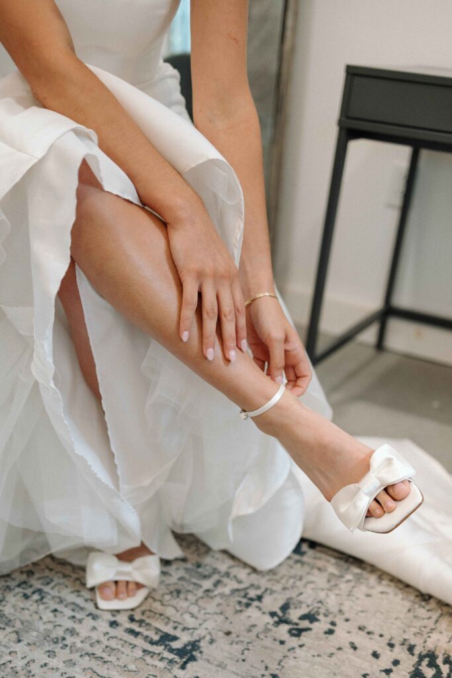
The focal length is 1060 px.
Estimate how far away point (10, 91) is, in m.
1.847
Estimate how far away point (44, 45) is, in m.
1.778
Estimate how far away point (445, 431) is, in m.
2.731
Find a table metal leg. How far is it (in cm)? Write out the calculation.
Pixel: (327, 242)
Edge pixels: (312, 363), (343, 128)
Span in pixels = √((343 − 312)² + (363 − 128)²) = 237 px
Real span ≈ 59.0 cm
Depth = focal length × real span / span in pixels = 1060 × 59.0 / 237 = 263.9 cm
